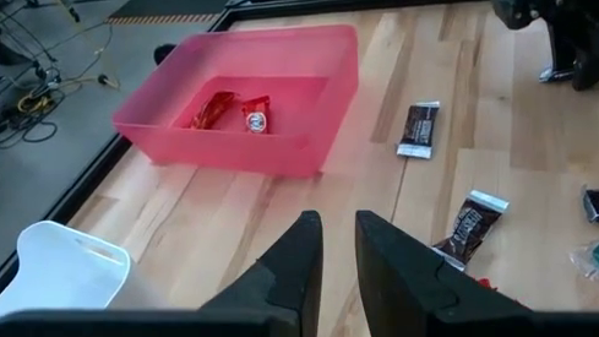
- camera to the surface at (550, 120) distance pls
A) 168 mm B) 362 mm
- B
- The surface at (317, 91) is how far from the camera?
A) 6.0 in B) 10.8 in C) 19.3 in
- C
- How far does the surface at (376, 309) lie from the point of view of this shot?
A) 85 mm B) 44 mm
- A
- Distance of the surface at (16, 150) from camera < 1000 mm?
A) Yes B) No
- B
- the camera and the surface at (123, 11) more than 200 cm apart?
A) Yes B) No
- A
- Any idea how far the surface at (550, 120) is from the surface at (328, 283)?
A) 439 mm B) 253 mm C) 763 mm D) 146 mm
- B
